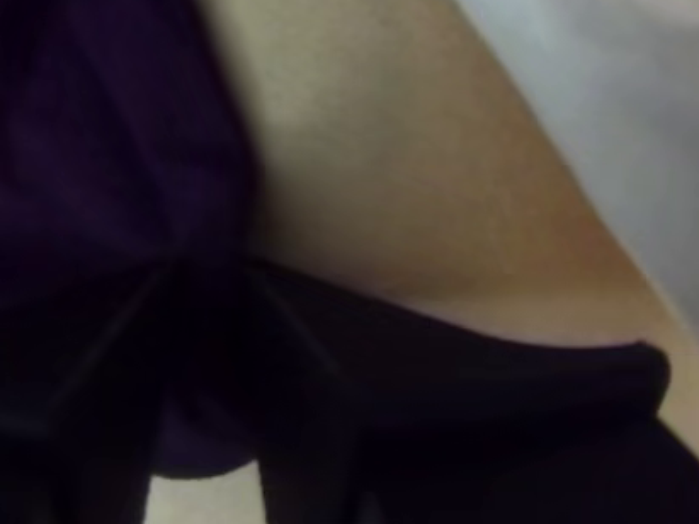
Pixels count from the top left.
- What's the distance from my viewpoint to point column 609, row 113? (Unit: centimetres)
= 7.3
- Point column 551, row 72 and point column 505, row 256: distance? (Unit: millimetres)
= 44
